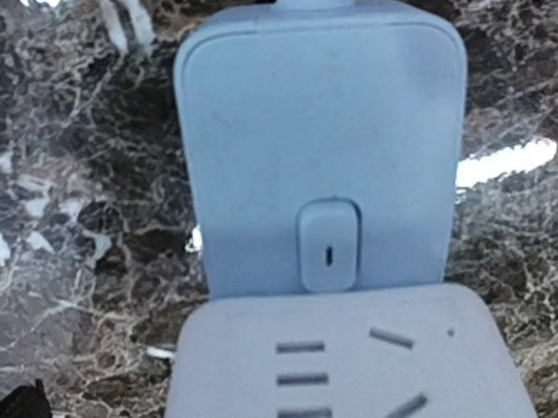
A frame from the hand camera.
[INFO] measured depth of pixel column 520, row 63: 3.7 in
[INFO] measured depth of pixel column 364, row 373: 2.7 in
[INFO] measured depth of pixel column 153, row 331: 5.2 in
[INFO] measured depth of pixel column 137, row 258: 4.7 in
